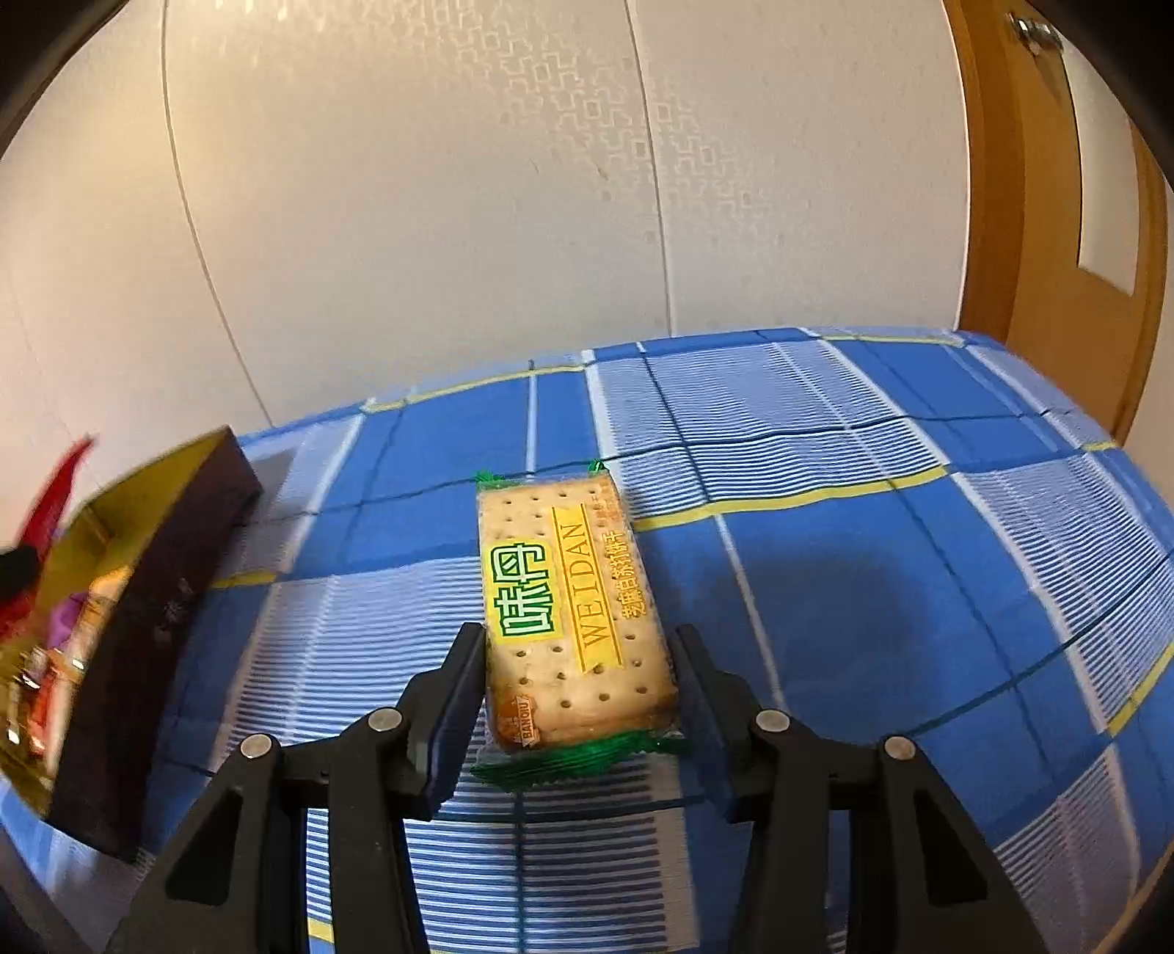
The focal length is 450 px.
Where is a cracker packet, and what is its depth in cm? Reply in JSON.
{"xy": [580, 690], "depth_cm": 10.4}
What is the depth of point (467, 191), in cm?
26.9
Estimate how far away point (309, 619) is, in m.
0.172
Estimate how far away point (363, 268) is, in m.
0.296
